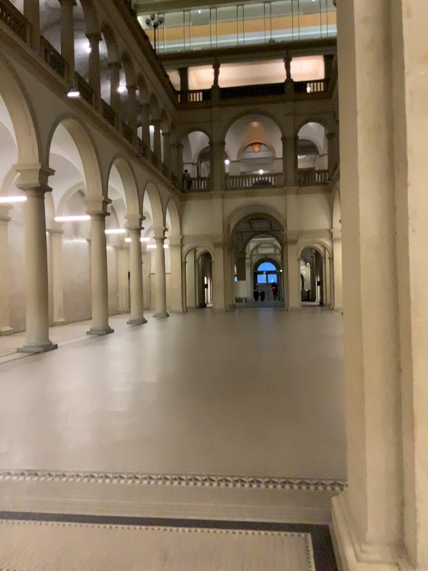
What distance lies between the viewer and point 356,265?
242 centimetres

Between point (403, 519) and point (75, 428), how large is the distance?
3.62 meters

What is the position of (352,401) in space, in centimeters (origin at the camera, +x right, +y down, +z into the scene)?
(73, 64, 247)

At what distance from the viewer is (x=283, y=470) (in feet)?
13.0

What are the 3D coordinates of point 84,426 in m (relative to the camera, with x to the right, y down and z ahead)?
(-1.35, 1.55, 5.00)

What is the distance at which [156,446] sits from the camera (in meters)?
4.56

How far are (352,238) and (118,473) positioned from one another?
2.86 metres

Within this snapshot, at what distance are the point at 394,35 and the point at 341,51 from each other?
55 centimetres

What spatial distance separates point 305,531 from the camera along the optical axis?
9.84ft

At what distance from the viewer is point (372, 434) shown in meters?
2.32

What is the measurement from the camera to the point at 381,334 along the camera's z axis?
91.3 inches

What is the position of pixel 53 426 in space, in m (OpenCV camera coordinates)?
(-1.67, 1.54, 4.97)

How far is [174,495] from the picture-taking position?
11.7ft

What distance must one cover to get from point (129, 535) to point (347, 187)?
8.13 feet

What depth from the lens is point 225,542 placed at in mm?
2879

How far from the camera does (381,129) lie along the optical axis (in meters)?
2.27

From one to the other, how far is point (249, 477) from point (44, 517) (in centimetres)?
157
